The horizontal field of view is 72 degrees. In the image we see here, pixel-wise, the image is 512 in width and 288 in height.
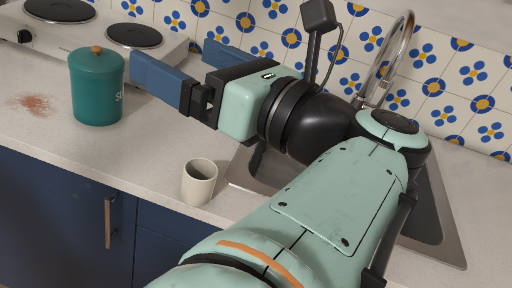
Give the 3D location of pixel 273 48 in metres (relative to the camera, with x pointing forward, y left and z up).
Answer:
(1.103, -0.055, 0.300)

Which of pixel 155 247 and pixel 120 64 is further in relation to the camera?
pixel 155 247

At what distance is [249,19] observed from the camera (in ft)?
3.515

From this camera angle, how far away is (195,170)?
27.12 inches

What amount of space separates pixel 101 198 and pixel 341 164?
0.710 m

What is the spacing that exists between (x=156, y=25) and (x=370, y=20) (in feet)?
2.100

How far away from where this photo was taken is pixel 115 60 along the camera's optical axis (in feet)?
2.399

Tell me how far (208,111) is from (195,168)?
379mm

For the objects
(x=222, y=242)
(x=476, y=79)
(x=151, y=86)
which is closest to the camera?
(x=222, y=242)

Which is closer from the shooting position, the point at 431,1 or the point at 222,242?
the point at 222,242

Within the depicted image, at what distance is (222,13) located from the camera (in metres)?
1.081

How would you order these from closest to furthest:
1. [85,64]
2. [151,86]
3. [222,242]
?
[222,242] < [151,86] < [85,64]

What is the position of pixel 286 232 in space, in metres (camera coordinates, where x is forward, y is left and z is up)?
(0.145, -0.013, -0.037)

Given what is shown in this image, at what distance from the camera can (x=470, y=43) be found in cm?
95.9

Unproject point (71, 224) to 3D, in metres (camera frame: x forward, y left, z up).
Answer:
(0.876, 0.460, -0.201)

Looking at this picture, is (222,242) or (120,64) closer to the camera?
(222,242)

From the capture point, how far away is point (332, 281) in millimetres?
131

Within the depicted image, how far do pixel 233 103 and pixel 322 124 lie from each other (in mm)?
75

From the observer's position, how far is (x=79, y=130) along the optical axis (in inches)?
29.61

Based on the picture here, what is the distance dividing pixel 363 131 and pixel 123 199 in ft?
2.114

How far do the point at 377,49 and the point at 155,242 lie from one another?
2.647 feet

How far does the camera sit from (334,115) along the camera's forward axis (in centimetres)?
27.4

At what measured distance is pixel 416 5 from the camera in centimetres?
94.2
